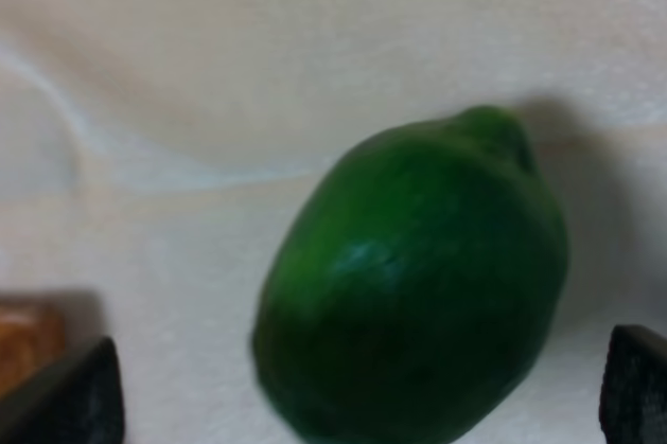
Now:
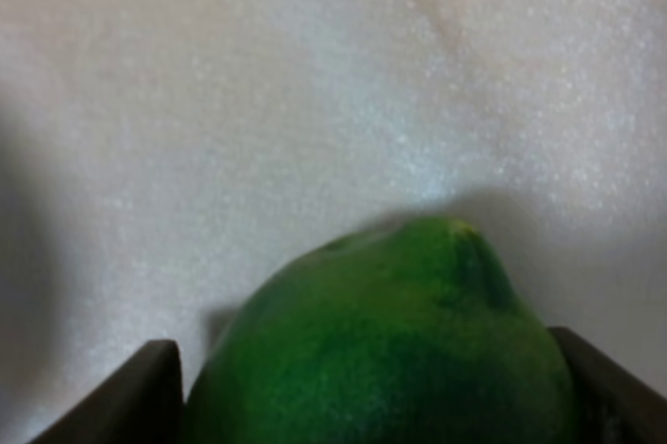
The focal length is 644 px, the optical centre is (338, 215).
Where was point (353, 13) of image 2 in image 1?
out of view
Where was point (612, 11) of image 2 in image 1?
out of view
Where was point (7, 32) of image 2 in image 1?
out of view
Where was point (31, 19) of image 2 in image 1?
out of view
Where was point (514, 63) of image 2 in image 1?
out of view
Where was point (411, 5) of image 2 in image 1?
out of view
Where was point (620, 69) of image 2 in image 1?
out of view
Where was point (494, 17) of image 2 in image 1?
out of view
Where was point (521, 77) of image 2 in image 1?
out of view
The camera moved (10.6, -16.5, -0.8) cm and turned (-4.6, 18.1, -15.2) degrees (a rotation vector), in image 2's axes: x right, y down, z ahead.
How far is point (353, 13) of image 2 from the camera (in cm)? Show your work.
Match in image 1: out of view, so can't triangulate
Depth by eye ≈ 12.5 cm
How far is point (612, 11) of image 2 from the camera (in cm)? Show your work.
Match in image 1: out of view, so can't triangulate
Depth by eye ≈ 12.5 cm
